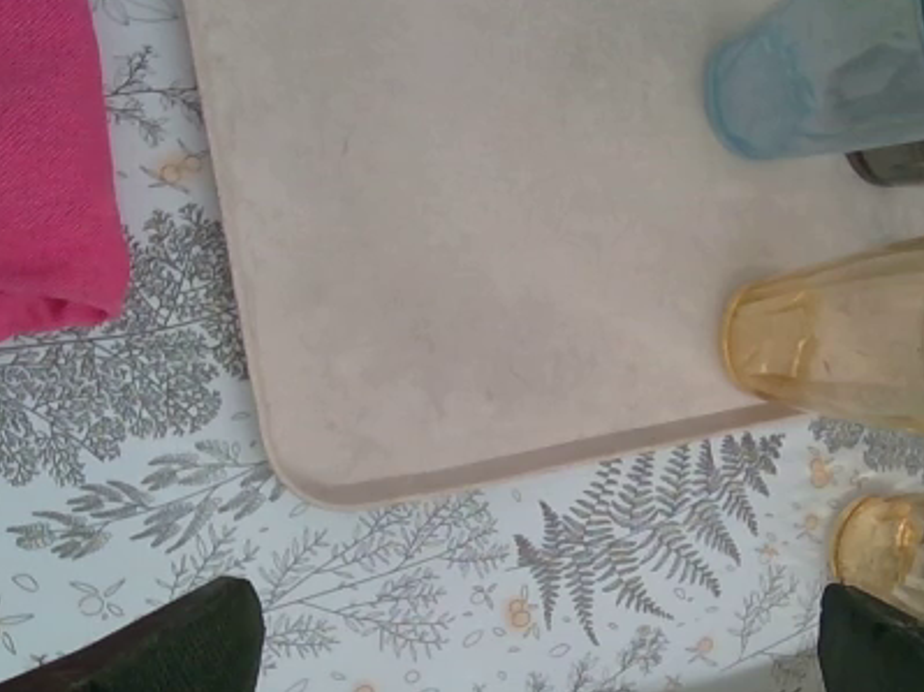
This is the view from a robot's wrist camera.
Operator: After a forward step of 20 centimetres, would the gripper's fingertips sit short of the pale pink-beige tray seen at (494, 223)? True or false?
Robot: true
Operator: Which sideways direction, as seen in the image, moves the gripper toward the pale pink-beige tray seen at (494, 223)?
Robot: left
